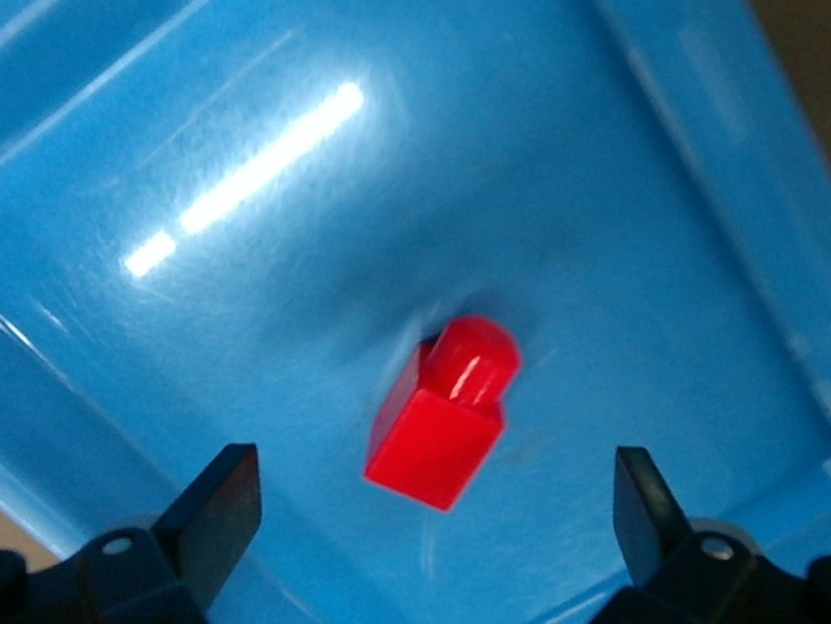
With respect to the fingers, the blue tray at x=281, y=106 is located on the left.
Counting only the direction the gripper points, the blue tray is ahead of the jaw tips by 1.0 in.
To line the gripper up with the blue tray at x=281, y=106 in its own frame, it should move 1.9 in to the left and 4.1 in up.
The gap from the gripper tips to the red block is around 0.9 in.
